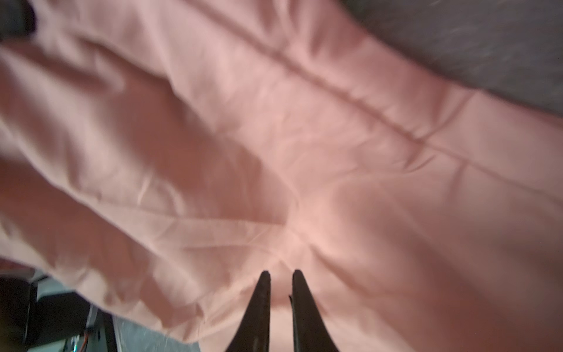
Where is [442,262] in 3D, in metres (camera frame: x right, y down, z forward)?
(0.111, 0.058, 0.133)

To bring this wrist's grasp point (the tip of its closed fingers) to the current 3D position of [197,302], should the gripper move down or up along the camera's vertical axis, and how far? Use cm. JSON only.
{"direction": "down", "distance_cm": 5.6}

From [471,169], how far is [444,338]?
0.104m

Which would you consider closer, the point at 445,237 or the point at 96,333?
the point at 445,237

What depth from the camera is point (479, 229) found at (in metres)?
0.128

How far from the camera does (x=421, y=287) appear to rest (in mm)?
135

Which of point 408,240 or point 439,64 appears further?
point 439,64

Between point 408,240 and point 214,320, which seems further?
point 214,320

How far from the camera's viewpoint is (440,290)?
0.427ft

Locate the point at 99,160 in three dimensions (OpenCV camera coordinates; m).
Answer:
(-0.084, -0.004, 0.093)

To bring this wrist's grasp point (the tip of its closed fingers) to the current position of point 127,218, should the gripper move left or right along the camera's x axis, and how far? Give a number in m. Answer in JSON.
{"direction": "left", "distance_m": 0.081}

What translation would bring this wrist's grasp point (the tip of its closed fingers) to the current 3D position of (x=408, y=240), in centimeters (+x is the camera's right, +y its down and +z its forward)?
(9.7, -0.2, 5.1)

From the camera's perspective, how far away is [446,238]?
0.135 m

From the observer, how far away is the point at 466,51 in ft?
0.531

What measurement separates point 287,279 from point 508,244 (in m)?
0.152

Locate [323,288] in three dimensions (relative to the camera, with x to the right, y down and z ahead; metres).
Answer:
(0.038, 0.091, 0.163)

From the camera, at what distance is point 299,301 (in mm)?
73

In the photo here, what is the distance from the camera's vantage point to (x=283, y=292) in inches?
7.03

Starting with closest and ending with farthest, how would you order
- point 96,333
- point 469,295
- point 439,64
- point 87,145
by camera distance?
1. point 87,145
2. point 469,295
3. point 439,64
4. point 96,333

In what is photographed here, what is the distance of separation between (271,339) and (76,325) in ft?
0.988

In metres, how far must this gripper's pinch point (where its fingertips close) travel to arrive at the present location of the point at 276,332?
0.117

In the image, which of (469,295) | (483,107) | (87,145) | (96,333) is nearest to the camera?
(87,145)

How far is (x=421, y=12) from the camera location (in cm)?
19.1

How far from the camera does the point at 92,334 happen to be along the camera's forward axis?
283 mm

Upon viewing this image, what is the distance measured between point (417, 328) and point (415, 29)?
0.773ft

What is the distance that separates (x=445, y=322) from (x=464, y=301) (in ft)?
0.056

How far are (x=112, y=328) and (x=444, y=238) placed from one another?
431 millimetres
